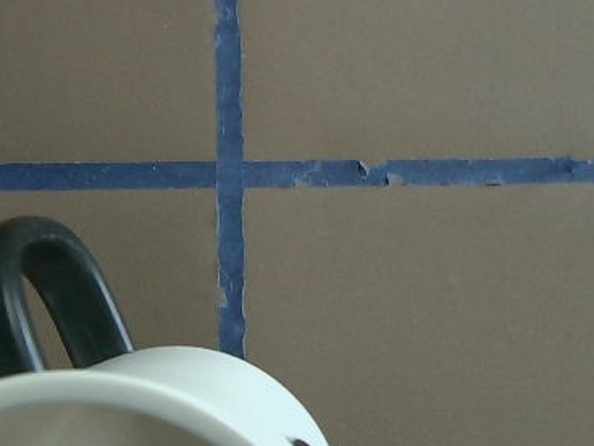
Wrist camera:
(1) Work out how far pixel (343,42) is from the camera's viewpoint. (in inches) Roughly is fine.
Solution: Maybe 11 inches.
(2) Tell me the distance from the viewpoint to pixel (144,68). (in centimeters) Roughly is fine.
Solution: The camera is 27 centimeters from pixel (144,68).
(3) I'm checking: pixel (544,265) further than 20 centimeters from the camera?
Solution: Yes.
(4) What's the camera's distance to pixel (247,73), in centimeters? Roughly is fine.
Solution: It's roughly 28 centimeters from the lens.
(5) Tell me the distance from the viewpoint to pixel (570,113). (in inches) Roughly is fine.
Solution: Maybe 11 inches.
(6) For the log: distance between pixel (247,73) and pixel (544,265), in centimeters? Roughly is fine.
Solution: approx 13 centimeters
